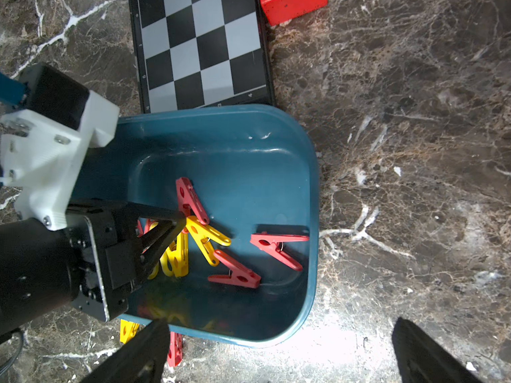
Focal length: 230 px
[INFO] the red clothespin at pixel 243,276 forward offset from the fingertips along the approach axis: 104 mm.
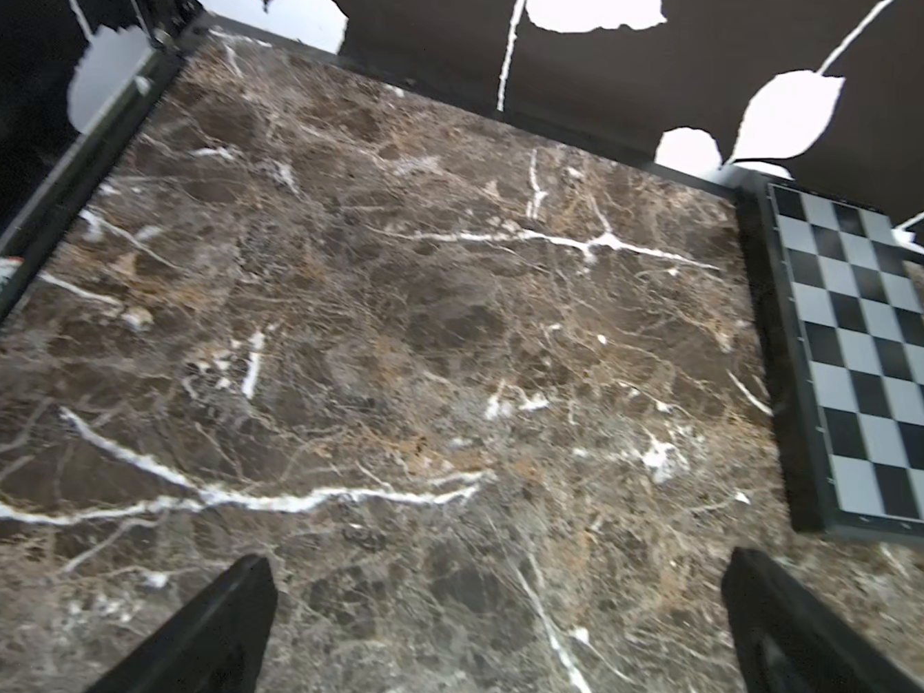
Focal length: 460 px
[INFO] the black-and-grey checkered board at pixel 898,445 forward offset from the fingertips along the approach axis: 188 mm.
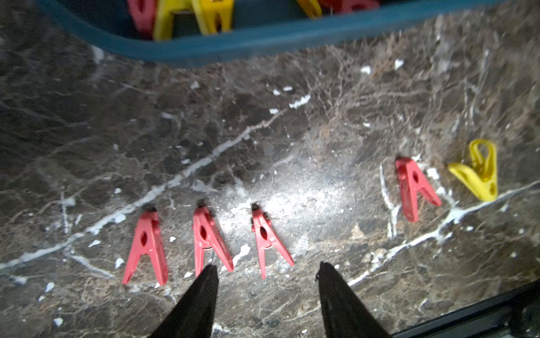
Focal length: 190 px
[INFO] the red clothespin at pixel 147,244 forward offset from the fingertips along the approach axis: 38 mm.
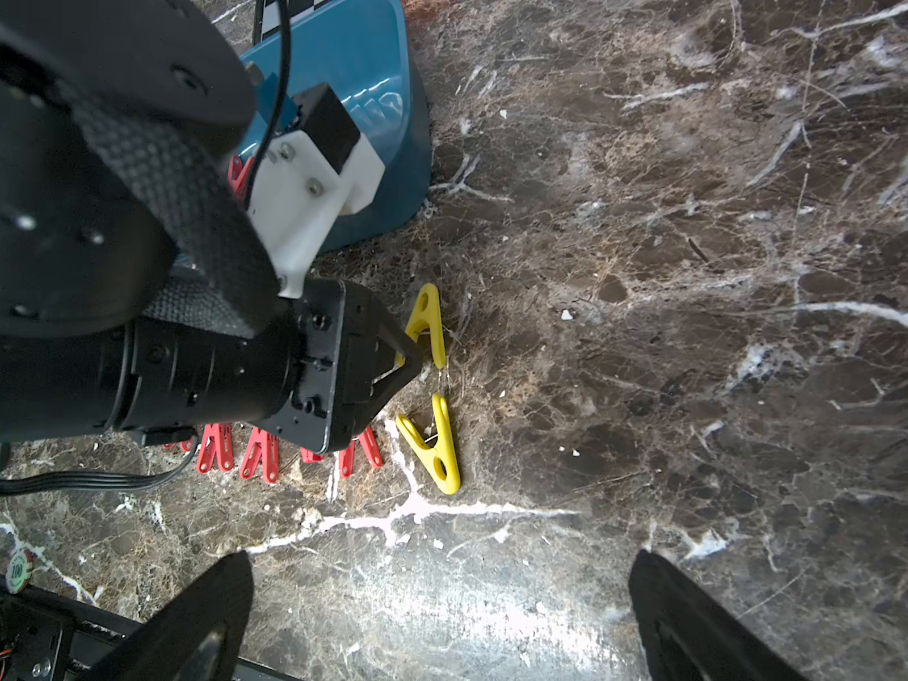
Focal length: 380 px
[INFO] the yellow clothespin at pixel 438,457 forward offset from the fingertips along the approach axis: 126 mm.
